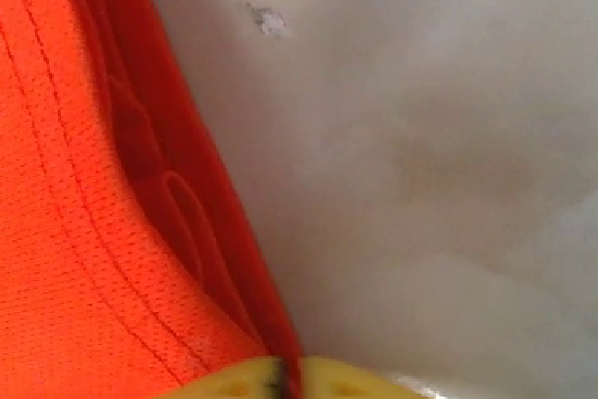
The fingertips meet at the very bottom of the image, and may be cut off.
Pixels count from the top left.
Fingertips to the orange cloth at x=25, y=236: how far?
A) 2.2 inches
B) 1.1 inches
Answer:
A)
